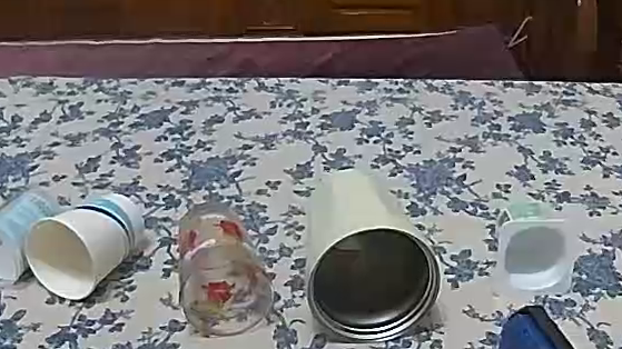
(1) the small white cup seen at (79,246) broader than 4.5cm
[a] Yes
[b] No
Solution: a
